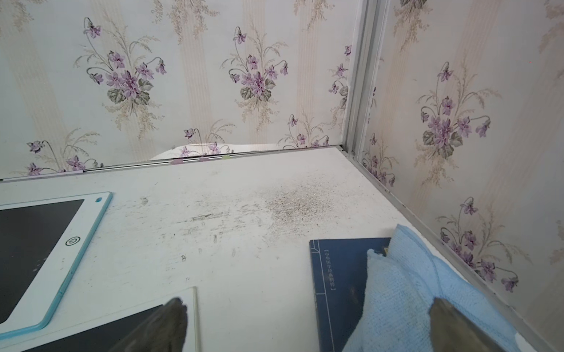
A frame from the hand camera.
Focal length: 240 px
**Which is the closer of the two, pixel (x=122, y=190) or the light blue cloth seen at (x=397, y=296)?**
The light blue cloth seen at (x=397, y=296).

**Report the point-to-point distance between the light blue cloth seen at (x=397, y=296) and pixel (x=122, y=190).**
~39.9 centimetres.

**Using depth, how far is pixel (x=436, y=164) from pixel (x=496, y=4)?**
~19.9 centimetres.

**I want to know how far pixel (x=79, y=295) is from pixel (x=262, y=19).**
~47.6 centimetres.

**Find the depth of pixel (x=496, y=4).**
~26.2 centimetres.

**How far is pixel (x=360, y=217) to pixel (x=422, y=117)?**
~18.5 centimetres.

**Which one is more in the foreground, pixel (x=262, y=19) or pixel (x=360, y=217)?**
Pixel (x=360, y=217).

